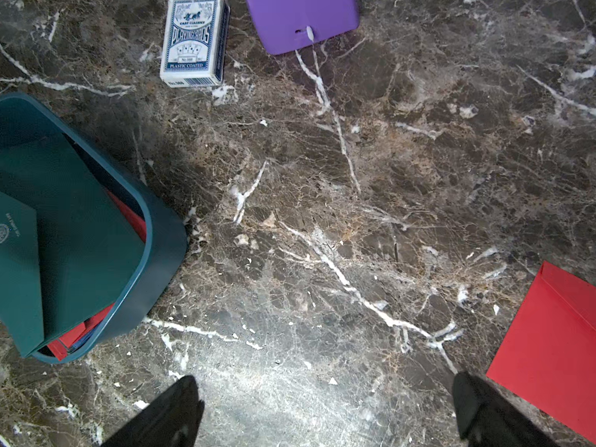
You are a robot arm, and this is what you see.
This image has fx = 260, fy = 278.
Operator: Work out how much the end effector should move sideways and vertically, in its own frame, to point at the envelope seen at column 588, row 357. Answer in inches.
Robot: 8.8 inches to the right; 3.8 inches down
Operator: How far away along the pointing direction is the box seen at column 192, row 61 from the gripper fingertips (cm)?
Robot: 27.1 centimeters
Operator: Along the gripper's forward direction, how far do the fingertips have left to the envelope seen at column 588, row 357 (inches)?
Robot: 3.8 inches
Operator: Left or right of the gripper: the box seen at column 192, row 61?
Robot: left
